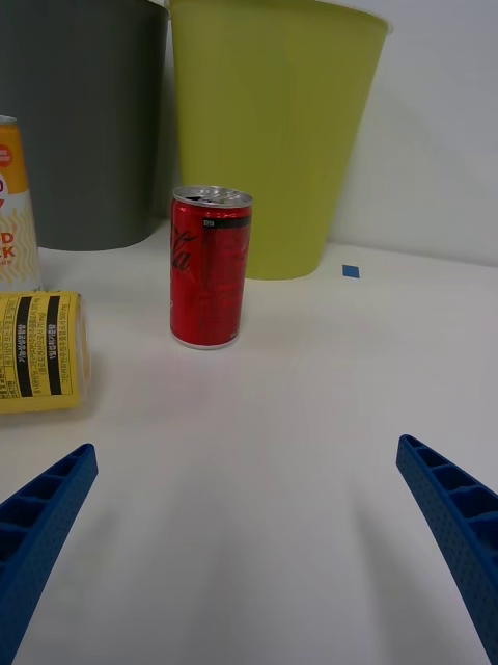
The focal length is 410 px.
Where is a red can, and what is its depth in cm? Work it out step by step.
Location: (210, 268)
Edges: (205, 347), (212, 187)
Size in the image = √((212 − 205)² + (347 − 187)²) = 160 px
Physical size ≈ 11.1 cm
Depth = focal length × physical size / size in the image = 410 × 11.1 / 160 = 28.4 cm
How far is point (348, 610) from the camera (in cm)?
15.2
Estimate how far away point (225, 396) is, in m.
0.253
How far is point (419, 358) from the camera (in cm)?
31.7
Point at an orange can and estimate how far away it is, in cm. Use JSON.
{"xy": [16, 208], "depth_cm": 27.8}
